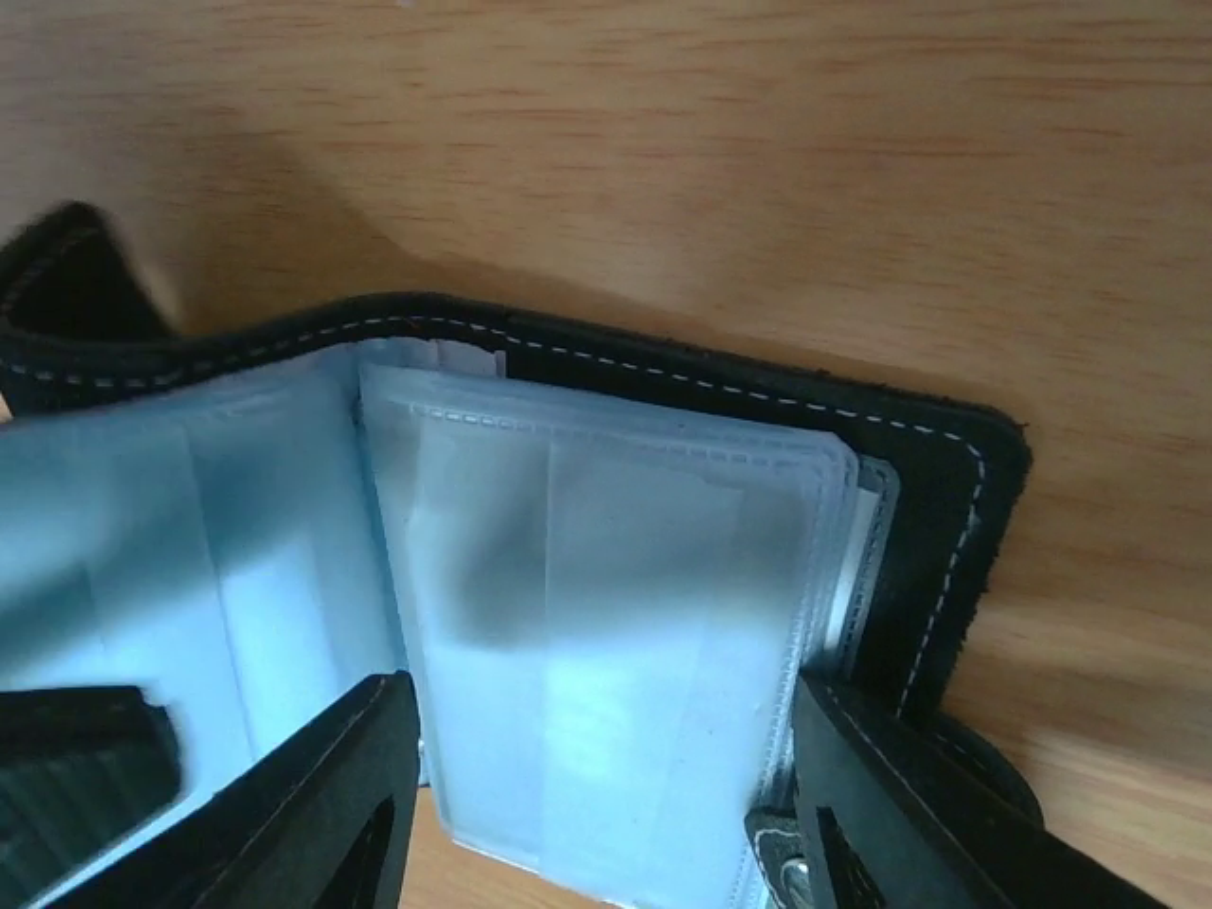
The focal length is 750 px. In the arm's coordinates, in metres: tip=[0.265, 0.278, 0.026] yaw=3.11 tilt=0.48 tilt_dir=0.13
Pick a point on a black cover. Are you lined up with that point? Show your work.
Black cover: pixel (966, 481)
Spot straight below the gripper: (617, 694)
Offset right in the image ≈ 0.033 m
Offset up in the image ≈ 0.037 m
Image right, in the arm's axes = (cos(yaw), sin(yaw)) = (cos(3.11), sin(3.11)) = (-1.000, 0.032)
Image up, in the arm's axes = (-sin(yaw), cos(yaw)) = (-0.032, -1.000)
Move = offset right × image right + offset up × image up = 0.033 × (-1.000, 0.032) + 0.037 × (-0.032, -1.000) = (-0.034, -0.036) m
Target = tip + move = (0.265, 0.278) + (-0.034, -0.036) = (0.231, 0.242) m
Distance to move = √((-0.034)² + (-0.036)²) = 0.050 m
Lined up (within 0.02 m)? 0.050 ≥ 0.02, so no
